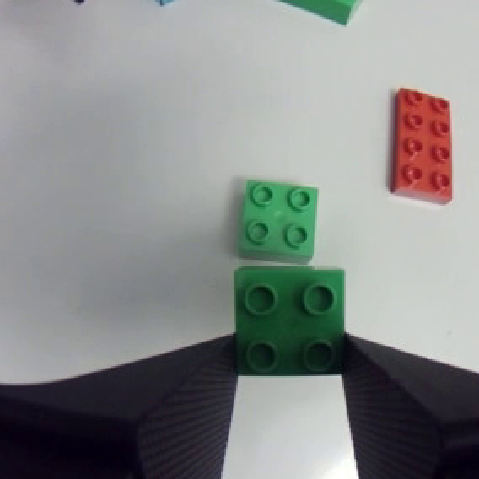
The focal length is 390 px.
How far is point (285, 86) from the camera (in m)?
0.200
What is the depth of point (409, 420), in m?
0.049
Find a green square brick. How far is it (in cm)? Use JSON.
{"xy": [279, 223], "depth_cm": 16.2}
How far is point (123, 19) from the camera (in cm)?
20.2
